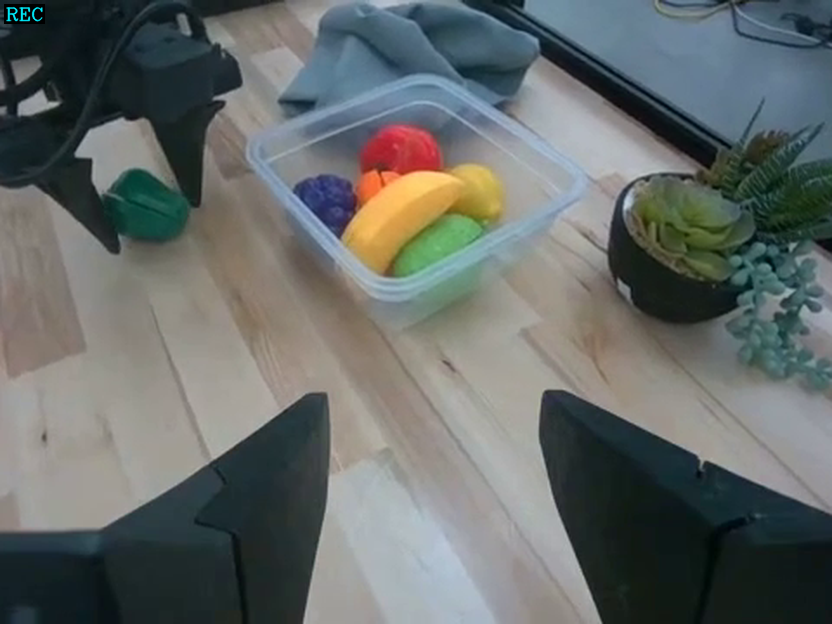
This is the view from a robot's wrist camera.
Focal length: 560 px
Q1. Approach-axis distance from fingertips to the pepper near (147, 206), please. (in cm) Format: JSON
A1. {"result_cm": 28.8}

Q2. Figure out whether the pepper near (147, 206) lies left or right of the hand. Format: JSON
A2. {"result": "left"}

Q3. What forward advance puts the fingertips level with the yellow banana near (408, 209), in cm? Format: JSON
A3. {"result_cm": 23.7}

